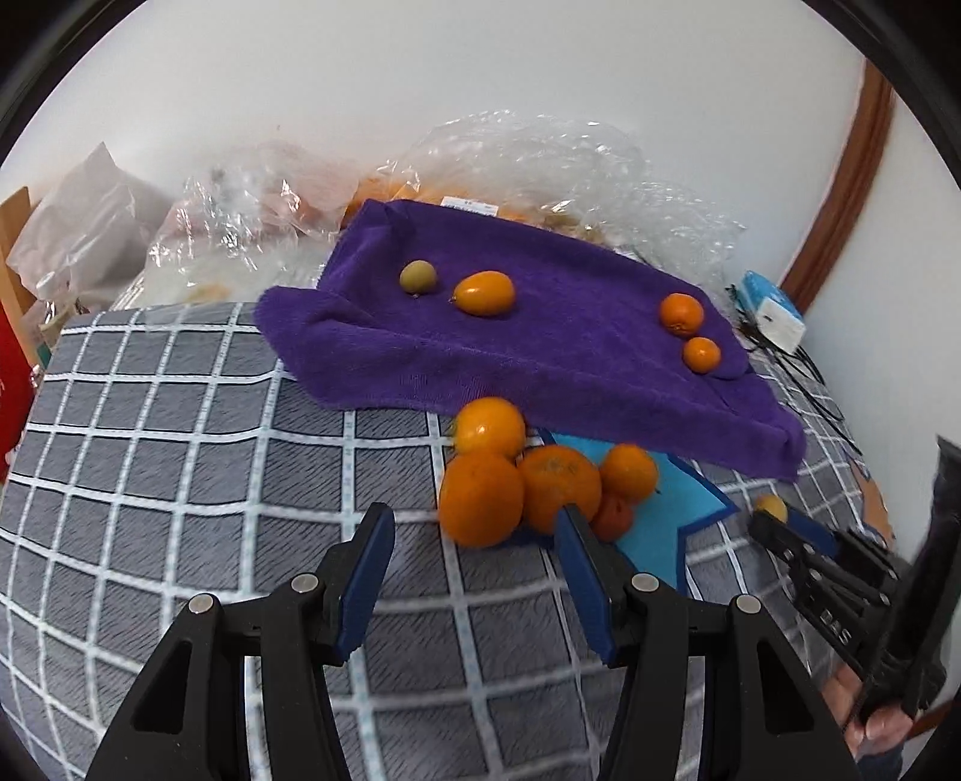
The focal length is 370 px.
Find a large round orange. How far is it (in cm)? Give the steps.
Position in the image: (482, 489)
Opposite edges: (480, 451), (480, 547)
Size in pixels = 547 - 451 = 96 px
Physical size ~ 3.8 cm
Distance = focal length * physical size / size in pixels = 370 * 3.8 / 96 = 14.6 cm
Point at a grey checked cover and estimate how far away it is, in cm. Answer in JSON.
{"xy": [175, 467], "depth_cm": 13.5}
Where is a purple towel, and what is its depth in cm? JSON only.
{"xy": [582, 354], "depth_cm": 24.8}
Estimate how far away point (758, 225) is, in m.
0.421
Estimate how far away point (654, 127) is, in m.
0.328
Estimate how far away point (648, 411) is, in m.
0.189
